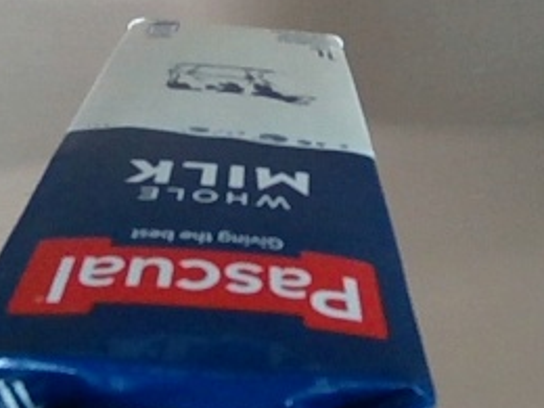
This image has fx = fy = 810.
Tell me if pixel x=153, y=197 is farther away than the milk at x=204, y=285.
Yes
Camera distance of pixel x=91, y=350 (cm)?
11.2 centimeters
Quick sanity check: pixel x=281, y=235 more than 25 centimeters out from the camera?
No
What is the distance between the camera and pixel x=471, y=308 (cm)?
48.1 centimeters
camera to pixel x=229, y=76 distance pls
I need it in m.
0.203 meters
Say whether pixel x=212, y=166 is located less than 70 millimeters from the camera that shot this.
No
